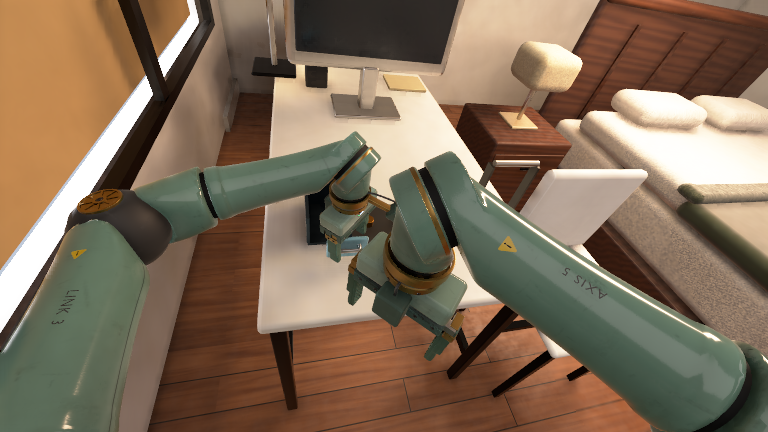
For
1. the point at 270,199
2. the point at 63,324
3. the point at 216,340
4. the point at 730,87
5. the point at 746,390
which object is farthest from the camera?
the point at 730,87

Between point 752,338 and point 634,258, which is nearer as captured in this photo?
point 752,338

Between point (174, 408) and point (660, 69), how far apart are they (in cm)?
316.9

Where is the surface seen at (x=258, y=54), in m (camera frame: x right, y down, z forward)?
(-1.015, -1.306, 2.496)

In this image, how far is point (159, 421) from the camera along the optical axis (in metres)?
1.040

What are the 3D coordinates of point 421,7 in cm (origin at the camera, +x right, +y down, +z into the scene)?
(12.1, -67.0, 99.2)

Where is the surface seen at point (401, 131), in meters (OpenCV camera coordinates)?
(0.065, -0.316, 1.155)

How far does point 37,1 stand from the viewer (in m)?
0.687

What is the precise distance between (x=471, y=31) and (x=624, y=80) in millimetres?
1277

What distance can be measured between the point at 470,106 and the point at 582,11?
1.929 metres

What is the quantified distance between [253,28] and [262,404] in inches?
99.13

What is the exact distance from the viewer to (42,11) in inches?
27.55

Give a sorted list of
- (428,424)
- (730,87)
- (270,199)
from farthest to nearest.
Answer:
(730,87), (428,424), (270,199)

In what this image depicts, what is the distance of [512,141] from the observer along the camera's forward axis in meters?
1.667

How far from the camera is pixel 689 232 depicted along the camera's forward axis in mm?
1421

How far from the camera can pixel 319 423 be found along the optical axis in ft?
3.632

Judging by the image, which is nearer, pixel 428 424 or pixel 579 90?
pixel 428 424

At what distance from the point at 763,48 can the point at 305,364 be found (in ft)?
11.319

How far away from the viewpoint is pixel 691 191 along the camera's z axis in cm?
139.7

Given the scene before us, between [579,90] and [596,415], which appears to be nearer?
[596,415]

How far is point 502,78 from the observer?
309.7cm

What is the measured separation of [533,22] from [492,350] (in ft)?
9.307

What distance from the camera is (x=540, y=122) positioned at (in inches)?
74.74
